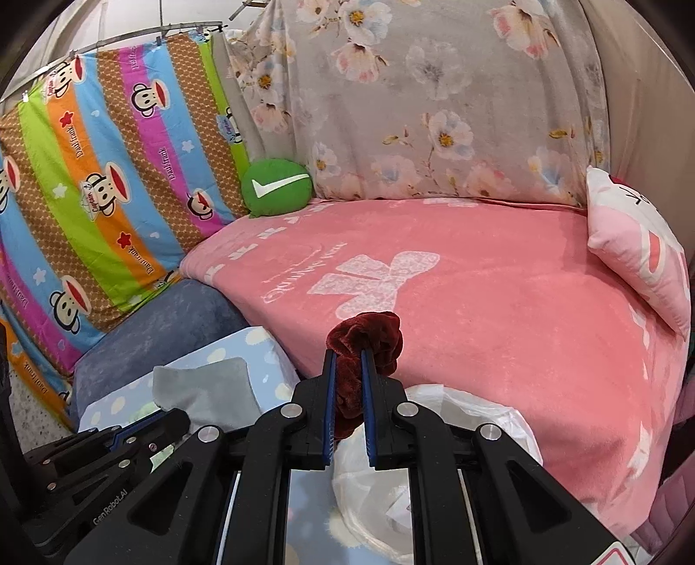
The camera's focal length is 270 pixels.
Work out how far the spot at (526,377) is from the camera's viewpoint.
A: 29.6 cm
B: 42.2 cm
A: 29.6 cm
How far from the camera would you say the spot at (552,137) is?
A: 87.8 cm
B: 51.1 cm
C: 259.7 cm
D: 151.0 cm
B: 51.1 cm
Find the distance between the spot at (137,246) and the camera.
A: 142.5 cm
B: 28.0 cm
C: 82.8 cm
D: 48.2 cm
C: 82.8 cm
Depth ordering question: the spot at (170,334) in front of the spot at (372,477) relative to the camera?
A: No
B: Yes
A: No
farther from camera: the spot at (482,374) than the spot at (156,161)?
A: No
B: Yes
A: No
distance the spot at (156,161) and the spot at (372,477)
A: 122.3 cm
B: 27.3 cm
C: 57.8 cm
A: 122.3 cm
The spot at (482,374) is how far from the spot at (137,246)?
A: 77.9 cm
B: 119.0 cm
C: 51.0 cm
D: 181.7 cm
B: 119.0 cm
